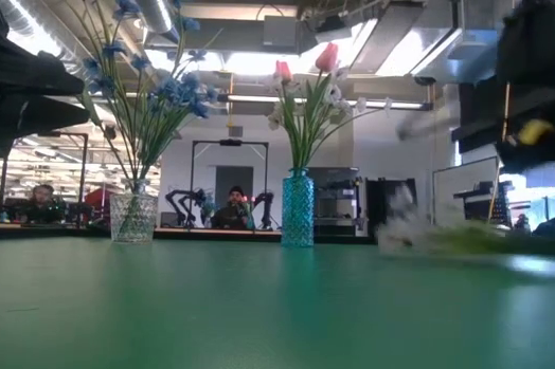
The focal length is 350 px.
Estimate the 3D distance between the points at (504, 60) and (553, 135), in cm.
8.4
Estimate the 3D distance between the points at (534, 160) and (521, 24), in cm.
13.0
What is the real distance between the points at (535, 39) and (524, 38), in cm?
1.1
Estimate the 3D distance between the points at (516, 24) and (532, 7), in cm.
1.6
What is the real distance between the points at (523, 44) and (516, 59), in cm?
1.3
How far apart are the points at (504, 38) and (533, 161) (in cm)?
12.4
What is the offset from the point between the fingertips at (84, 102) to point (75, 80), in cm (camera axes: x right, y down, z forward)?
0.4, -1.1, -2.2
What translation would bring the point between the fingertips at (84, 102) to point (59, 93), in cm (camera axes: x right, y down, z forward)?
-0.6, 0.0, -2.6
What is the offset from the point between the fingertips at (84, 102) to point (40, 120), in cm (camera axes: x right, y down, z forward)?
-4.1, 1.4, 0.5
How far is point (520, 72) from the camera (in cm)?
30.8
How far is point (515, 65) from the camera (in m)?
0.31
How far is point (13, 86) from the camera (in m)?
0.25
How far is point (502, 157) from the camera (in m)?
0.35
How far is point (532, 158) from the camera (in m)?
0.34
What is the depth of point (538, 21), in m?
0.29
